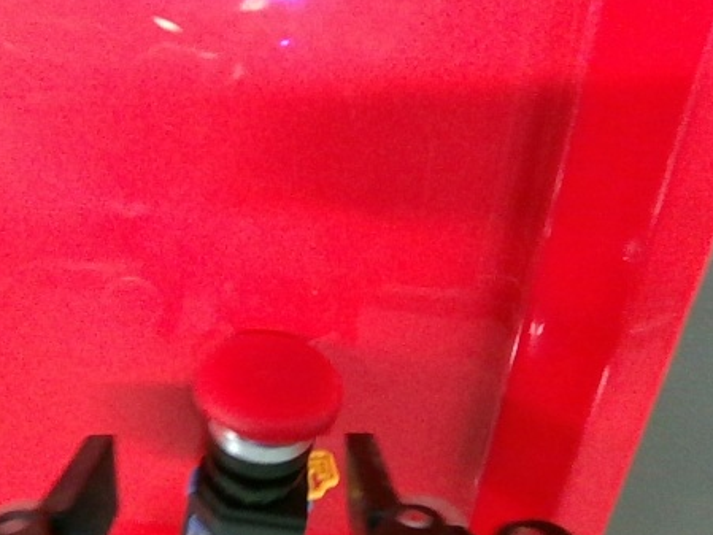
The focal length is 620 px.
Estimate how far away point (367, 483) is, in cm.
13.1
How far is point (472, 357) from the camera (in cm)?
17.6
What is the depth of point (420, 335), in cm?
17.4
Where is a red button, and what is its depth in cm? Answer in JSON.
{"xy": [267, 386], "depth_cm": 16.2}
